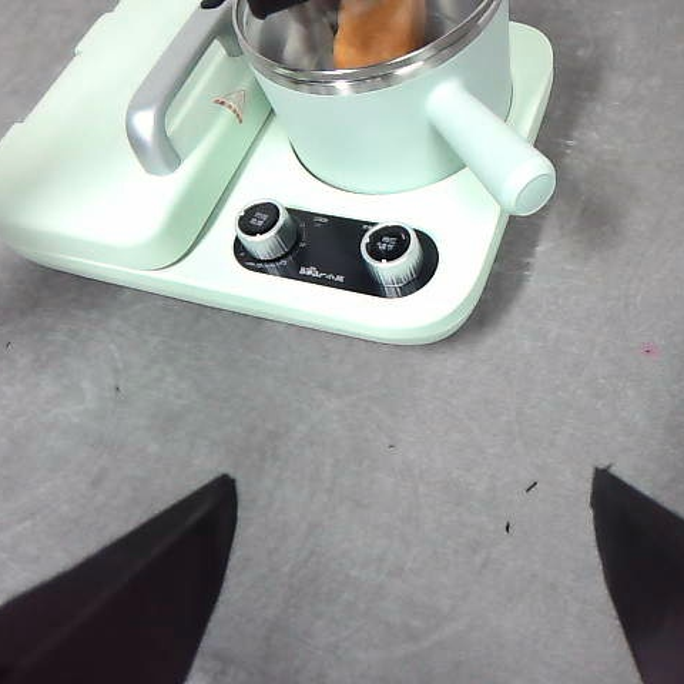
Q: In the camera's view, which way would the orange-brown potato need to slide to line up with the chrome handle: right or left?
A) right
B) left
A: B
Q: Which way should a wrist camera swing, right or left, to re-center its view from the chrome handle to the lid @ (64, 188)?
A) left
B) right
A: A
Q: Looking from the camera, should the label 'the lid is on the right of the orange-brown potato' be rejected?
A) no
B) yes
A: B
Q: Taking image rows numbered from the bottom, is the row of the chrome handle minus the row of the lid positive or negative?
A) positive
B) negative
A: A
